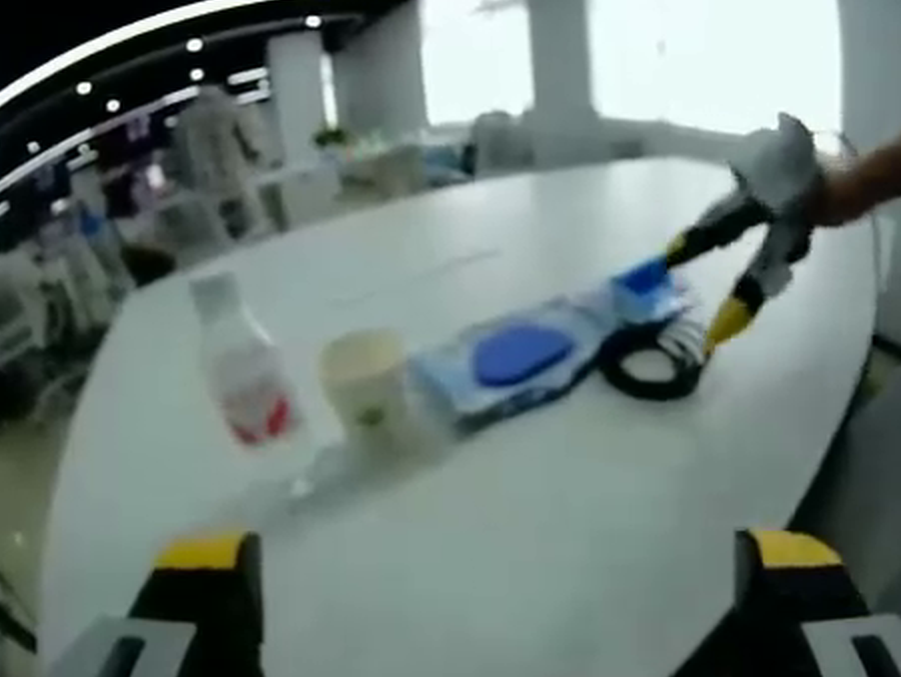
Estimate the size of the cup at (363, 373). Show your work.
Real span ~ 9.3 cm
Opposite edges: (360, 330), (370, 448)
Span in pixels = sqrt((370 - 360)**2 + (448 - 330)**2) = 118 px
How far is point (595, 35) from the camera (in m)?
2.263
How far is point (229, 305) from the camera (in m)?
0.219
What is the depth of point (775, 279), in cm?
30.3
